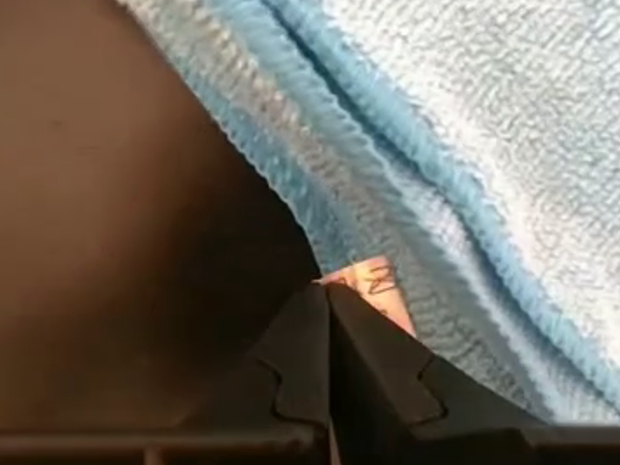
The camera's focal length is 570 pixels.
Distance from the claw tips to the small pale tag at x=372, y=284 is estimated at 1.3 centimetres.
